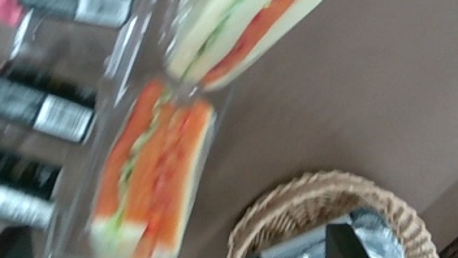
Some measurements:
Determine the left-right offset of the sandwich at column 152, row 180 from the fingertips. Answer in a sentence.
Lining my fingers up with the sandwich at column 152, row 180 takes a sideways move of 2.4 cm to the left.

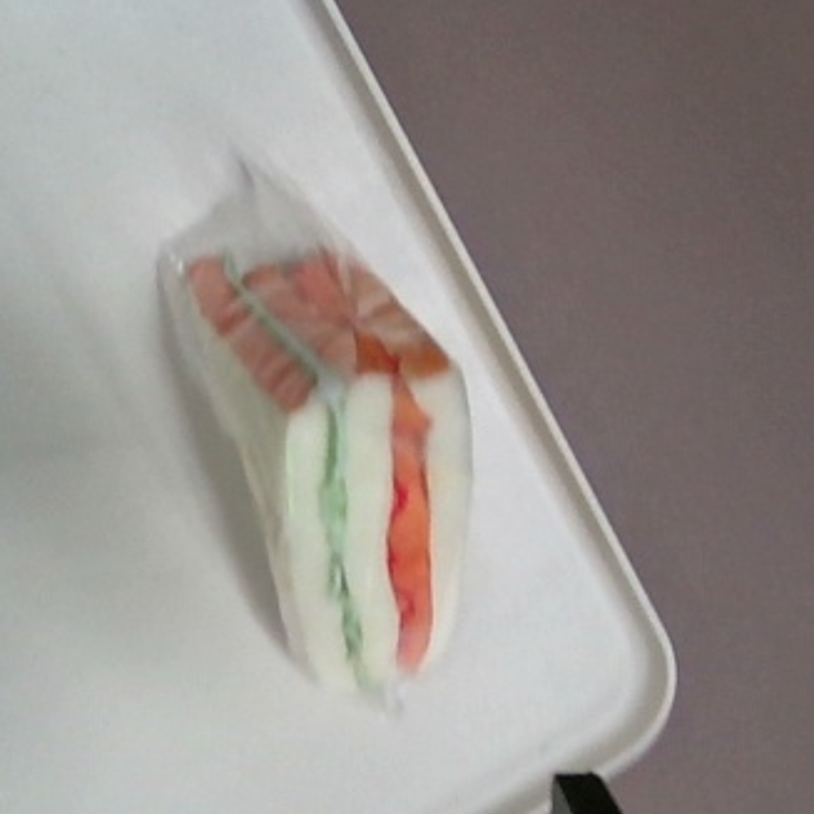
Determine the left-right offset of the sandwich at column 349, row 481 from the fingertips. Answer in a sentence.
Lining my fingers up with the sandwich at column 349, row 481 takes a sideways move of 1.2 cm to the right.

